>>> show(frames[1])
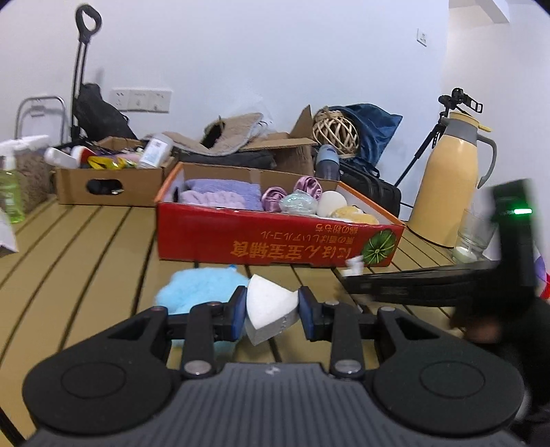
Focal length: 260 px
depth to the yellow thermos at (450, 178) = 45 centimetres.
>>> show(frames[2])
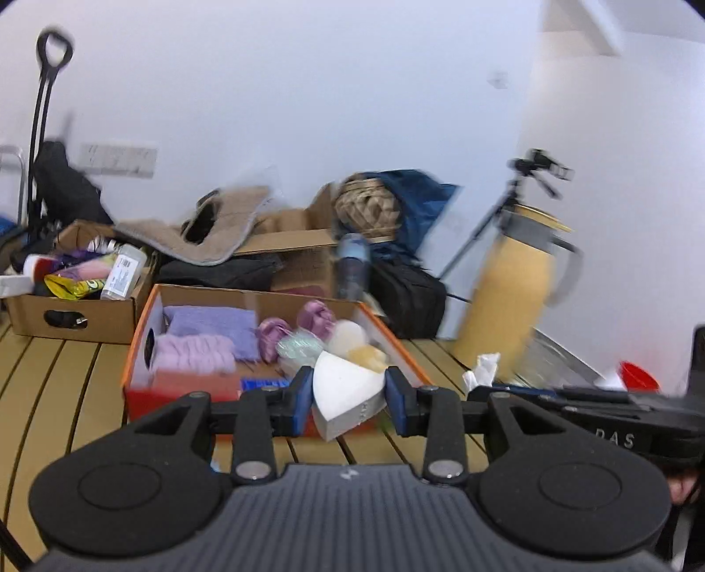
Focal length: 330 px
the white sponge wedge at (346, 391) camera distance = 14 centimetres.
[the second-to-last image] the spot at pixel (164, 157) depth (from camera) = 41 centimetres.
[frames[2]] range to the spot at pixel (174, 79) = 68 centimetres.
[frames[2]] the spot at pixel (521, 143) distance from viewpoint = 127 centimetres.
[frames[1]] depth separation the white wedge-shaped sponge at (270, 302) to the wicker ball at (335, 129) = 77 centimetres.
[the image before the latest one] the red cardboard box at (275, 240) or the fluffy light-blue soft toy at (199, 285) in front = The fluffy light-blue soft toy.
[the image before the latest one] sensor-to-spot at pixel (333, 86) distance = 97 centimetres.
